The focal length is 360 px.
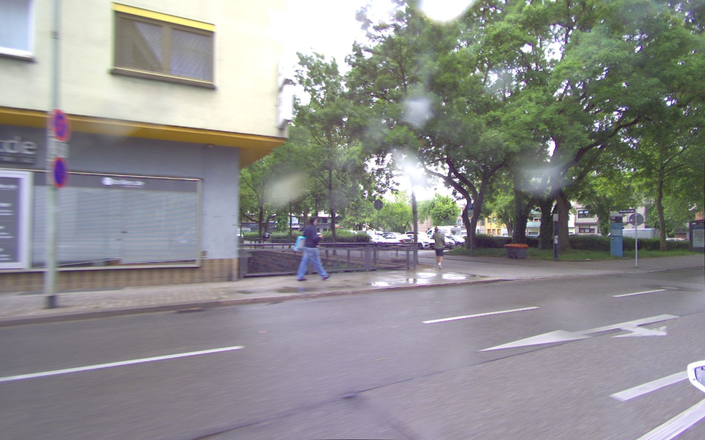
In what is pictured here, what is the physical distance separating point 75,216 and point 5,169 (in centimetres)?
163

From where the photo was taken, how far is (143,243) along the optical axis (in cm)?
929

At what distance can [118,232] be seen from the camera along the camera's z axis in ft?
29.8

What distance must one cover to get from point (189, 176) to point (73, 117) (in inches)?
105

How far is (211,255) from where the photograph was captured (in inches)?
390

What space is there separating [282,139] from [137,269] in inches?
193

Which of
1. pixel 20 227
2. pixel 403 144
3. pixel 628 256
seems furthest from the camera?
pixel 628 256

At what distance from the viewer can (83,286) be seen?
8.70 metres

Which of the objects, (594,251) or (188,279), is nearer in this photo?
(188,279)

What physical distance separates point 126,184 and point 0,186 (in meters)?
2.44

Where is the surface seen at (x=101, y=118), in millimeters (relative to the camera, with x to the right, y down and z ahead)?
(-5751, -2260, 8198)

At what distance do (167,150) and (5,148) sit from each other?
3252mm

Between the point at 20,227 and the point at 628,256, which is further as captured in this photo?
the point at 628,256

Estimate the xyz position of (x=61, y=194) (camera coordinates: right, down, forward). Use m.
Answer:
(-6.97, -0.64, 8.58)

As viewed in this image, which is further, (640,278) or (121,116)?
(640,278)

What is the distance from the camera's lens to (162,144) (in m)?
9.46

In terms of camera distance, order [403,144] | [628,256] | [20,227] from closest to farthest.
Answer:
1. [20,227]
2. [403,144]
3. [628,256]

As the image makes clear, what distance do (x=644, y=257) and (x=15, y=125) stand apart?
27.7 m

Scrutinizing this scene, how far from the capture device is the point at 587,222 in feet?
224

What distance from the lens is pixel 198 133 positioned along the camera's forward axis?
9229 mm

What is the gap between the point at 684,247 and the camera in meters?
29.4

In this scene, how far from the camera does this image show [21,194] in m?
8.26

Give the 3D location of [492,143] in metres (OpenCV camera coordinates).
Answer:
(5.07, -2.81, 13.31)
